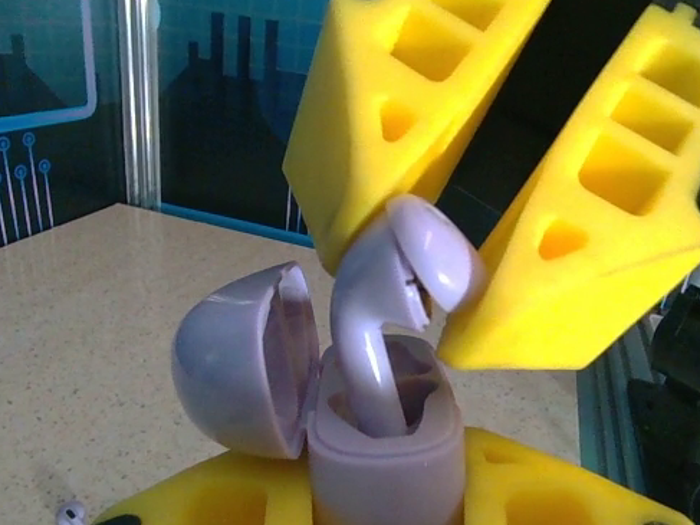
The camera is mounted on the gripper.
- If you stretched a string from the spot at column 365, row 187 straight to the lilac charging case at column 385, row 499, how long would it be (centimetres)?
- around 3.5 cm
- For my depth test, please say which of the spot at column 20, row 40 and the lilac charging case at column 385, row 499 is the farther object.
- the spot at column 20, row 40
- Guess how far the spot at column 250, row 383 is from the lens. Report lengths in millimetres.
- around 66 mm
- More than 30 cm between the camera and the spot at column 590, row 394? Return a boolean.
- true
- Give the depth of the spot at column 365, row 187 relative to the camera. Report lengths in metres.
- around 0.064 m
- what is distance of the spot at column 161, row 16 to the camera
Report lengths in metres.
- around 0.831 m
